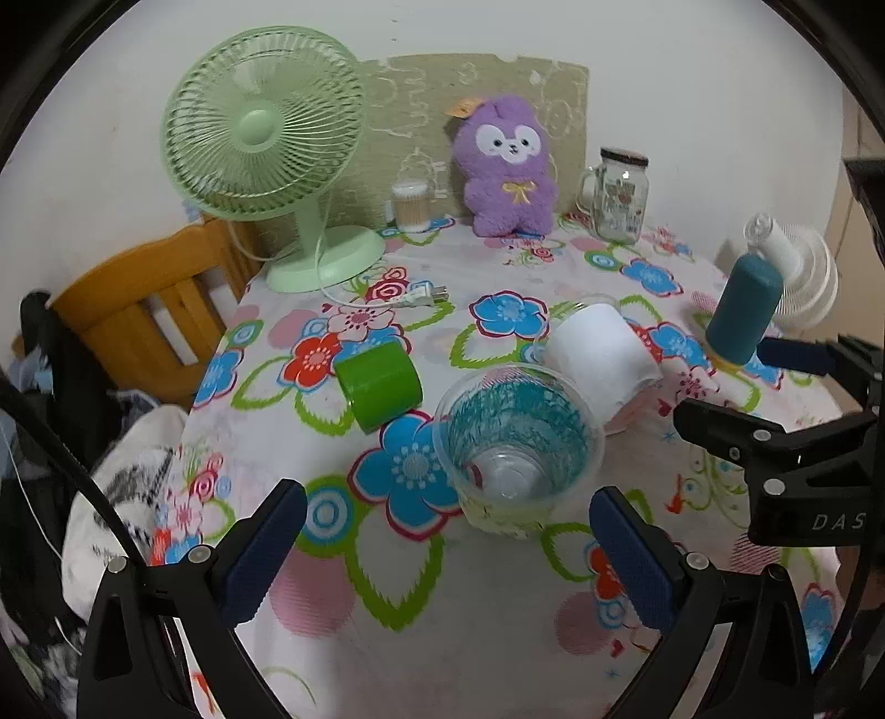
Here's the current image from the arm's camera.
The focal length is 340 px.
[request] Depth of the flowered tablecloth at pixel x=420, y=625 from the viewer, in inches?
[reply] Roughly 5.8 inches from the viewpoint.
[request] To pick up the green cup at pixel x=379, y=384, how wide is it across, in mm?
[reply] Close to 49 millimeters.
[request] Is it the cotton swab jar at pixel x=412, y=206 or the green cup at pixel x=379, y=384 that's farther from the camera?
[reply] The cotton swab jar is further.
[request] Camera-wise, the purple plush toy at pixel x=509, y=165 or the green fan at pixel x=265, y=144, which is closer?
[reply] The green fan is nearer the lens.
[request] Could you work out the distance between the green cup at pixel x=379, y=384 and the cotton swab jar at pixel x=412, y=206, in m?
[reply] Around 0.349 meters, point to point.
